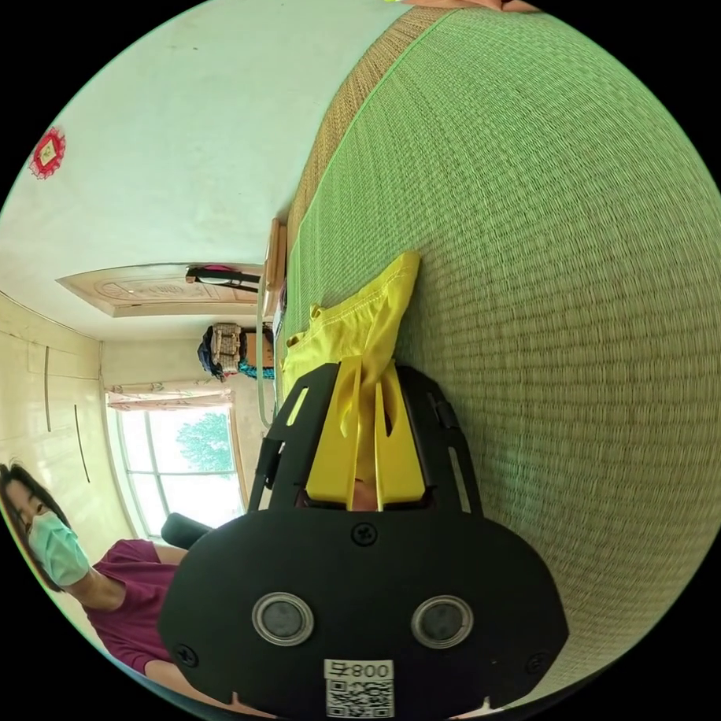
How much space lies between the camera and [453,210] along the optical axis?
12.0 centimetres

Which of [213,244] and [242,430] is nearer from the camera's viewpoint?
[213,244]

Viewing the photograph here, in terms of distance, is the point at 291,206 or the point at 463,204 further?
the point at 291,206

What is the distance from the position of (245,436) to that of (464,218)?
343.5 centimetres

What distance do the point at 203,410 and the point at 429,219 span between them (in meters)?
3.559

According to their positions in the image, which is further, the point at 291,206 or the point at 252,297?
the point at 252,297

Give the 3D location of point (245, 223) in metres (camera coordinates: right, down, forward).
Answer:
(-0.527, -0.633, 0.815)

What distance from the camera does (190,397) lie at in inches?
97.12

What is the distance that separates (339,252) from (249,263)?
1159 millimetres

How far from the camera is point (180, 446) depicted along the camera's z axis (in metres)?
2.503

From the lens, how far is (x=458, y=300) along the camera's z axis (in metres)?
0.125

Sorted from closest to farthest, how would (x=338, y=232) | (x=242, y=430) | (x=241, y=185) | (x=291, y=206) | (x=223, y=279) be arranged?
(x=338, y=232), (x=241, y=185), (x=291, y=206), (x=223, y=279), (x=242, y=430)

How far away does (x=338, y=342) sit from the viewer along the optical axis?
258 millimetres

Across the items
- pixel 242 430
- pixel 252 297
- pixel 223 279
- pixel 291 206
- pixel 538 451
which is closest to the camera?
pixel 538 451

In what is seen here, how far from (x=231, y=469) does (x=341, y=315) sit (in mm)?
3651

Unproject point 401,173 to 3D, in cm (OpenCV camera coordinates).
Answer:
(3.9, -17.8, 16.2)

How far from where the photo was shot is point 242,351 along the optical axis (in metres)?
2.326

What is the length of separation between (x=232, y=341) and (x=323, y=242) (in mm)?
2271

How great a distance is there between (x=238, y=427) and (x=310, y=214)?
3.139m

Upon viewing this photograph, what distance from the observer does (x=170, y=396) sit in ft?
7.635

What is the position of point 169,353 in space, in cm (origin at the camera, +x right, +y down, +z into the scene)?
(-267.7, -10.6, 238.2)

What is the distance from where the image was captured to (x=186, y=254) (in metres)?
0.922

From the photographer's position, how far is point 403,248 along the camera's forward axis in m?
0.171
